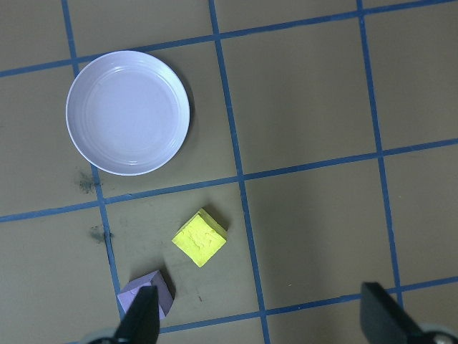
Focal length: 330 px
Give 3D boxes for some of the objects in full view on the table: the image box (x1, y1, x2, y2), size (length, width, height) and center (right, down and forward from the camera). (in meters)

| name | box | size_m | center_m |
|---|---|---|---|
| white plate | [66, 51, 190, 176] | [0.194, 0.194, 0.021] | [-0.164, -0.095, 0.548] |

